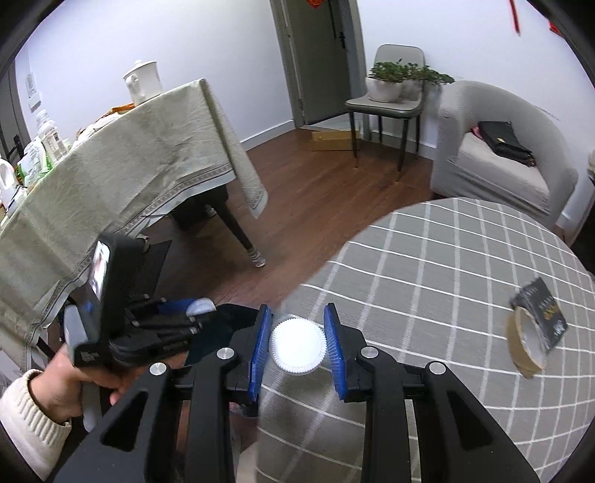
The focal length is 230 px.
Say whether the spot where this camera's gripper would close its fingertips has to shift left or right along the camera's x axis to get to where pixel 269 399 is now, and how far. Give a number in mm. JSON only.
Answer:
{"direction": "left", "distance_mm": 22}

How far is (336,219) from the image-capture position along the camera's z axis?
1062 mm

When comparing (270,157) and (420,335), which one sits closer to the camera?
(420,335)

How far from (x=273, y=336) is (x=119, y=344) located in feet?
0.42

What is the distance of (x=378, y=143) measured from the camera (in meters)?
1.60

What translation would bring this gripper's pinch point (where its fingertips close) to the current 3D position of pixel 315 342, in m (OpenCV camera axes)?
(0.009, 0.011, -0.017)

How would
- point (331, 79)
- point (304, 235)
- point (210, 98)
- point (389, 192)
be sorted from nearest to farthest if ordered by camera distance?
point (210, 98) < point (304, 235) < point (389, 192) < point (331, 79)

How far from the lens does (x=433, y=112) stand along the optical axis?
1.11 metres

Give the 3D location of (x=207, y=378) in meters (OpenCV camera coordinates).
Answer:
(-0.028, 0.041, 0.060)

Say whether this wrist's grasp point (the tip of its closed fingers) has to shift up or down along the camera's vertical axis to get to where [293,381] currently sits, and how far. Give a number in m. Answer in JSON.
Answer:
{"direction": "down", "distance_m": 0.062}

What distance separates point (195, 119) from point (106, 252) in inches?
17.65

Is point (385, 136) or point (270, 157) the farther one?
point (270, 157)

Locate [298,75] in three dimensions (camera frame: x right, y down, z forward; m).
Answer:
(0.019, -1.742, 1.776)

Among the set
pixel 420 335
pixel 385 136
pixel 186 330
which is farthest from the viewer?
pixel 385 136

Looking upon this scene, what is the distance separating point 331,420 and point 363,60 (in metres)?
1.91

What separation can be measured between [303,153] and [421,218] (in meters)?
1.57

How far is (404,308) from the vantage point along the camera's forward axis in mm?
178

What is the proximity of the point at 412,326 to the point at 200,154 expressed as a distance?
0.56 m

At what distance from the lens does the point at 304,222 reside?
1082mm

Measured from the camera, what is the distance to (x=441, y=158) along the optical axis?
79.5 centimetres

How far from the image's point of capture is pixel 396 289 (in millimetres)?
192

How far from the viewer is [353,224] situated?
102.1 centimetres

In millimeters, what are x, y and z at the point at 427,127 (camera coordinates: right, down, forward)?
(902, -854, 1220)

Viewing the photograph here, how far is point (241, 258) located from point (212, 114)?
65.0 cm

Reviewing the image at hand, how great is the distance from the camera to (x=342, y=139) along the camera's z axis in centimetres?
150.9

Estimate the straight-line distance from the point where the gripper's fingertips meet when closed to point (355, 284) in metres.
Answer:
0.09

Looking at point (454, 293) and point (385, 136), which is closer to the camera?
point (454, 293)
